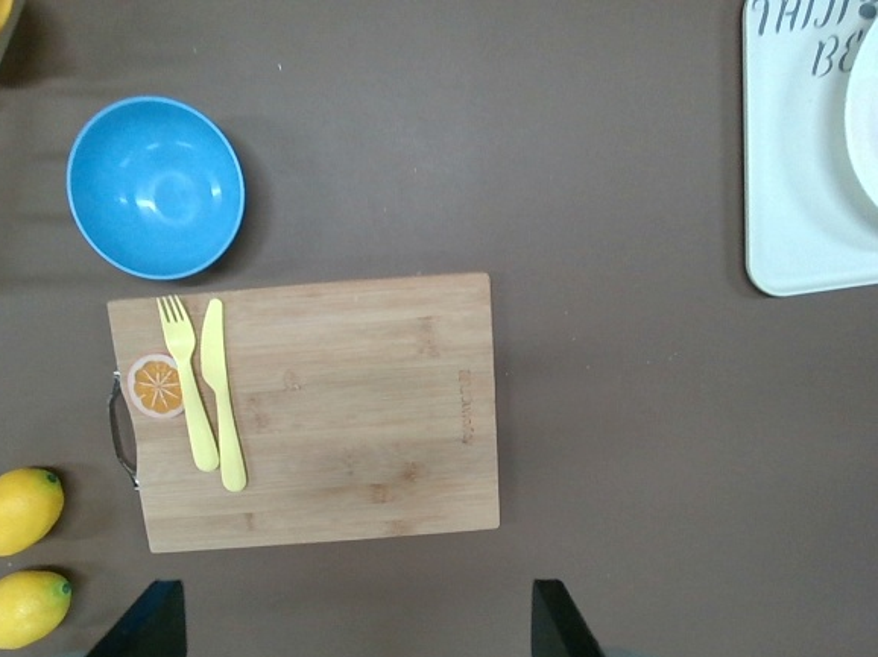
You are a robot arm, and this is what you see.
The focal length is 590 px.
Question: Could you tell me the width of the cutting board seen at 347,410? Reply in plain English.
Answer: Just about 23.6 cm.

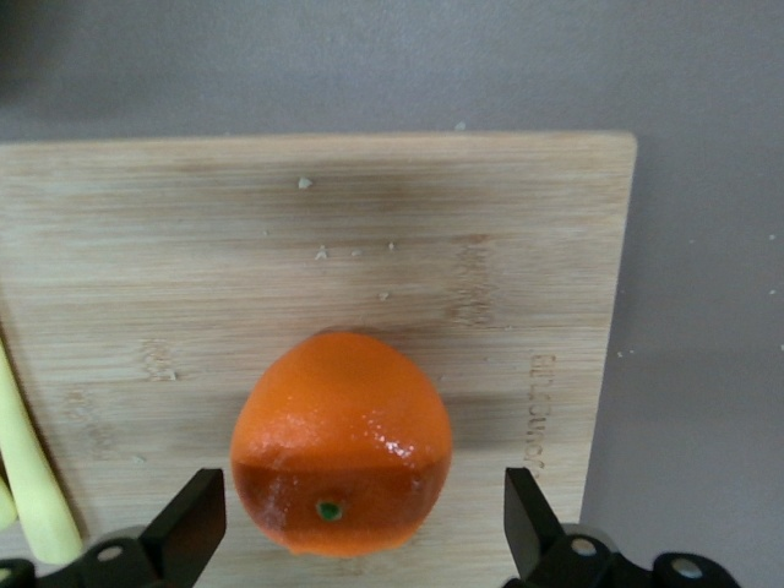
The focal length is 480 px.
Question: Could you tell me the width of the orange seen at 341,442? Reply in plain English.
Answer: Just about 6.9 cm.

